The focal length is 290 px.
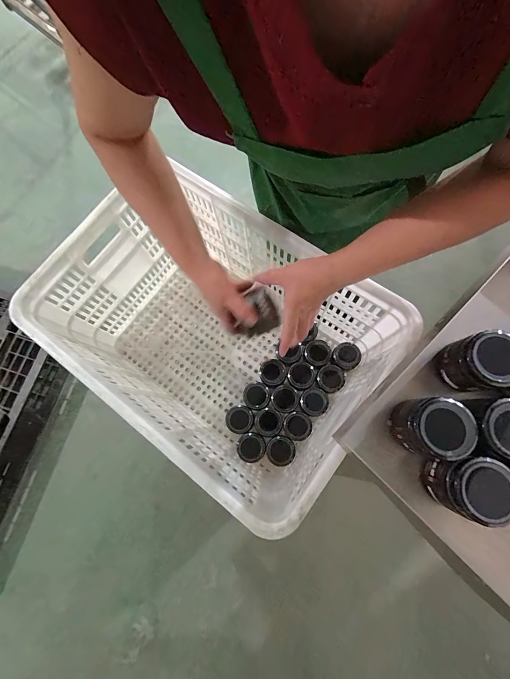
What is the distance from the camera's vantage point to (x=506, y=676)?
81.1 centimetres

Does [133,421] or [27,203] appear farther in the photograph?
[27,203]

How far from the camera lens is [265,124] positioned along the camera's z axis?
0.827ft

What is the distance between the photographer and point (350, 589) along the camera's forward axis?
847 millimetres

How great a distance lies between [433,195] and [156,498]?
44.60 inches

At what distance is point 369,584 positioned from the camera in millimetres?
854

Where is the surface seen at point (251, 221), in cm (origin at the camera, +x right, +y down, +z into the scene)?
(-0.6, -21.7, 54.1)

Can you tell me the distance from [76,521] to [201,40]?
48.88 inches

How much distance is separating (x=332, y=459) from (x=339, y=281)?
258 mm

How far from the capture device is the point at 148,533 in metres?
0.971

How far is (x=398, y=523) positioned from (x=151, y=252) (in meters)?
1.058

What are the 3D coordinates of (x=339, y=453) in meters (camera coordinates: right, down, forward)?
(0.126, 0.169, 0.430)

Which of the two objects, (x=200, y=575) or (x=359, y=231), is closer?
(x=359, y=231)

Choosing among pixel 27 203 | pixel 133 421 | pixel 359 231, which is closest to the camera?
pixel 133 421

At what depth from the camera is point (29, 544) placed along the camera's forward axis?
0.947 m

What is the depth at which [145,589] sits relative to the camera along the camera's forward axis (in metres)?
0.915

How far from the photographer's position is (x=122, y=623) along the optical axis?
897 millimetres

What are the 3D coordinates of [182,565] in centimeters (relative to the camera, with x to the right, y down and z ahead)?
(-23.3, 72.8, 93.7)

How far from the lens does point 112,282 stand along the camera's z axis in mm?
670

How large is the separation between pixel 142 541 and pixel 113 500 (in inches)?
6.56

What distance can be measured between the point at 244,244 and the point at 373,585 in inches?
40.33

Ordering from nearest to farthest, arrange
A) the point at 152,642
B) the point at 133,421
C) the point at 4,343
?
the point at 133,421
the point at 152,642
the point at 4,343

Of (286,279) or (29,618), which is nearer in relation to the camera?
(286,279)
